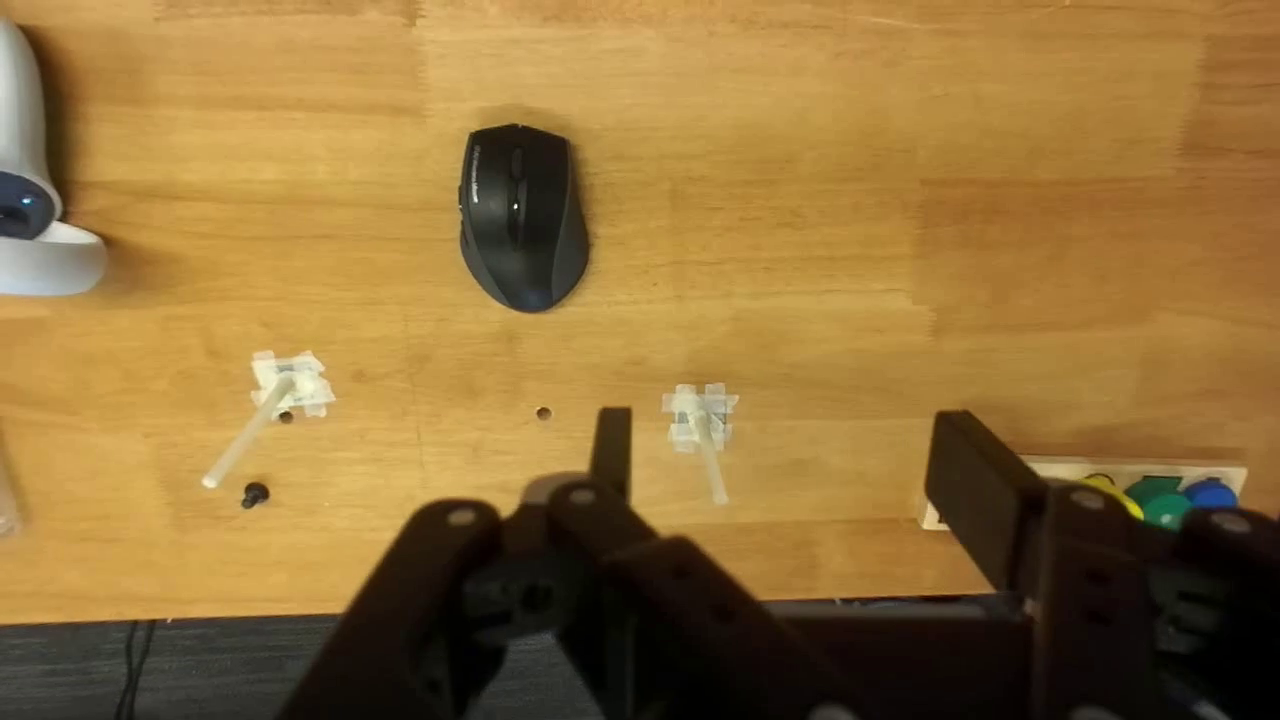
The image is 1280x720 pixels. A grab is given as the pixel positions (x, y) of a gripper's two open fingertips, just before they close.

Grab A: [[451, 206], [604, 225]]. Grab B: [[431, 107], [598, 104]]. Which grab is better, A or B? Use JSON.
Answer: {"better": "A", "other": "slips"}

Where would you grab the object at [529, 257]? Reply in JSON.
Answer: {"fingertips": [[448, 212], [610, 232]]}

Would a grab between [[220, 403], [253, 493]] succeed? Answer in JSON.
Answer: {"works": true}

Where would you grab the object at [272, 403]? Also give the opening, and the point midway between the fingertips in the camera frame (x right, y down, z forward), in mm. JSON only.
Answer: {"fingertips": [[209, 443], [264, 444]], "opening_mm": 28, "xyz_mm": [-216, 43, 391]}

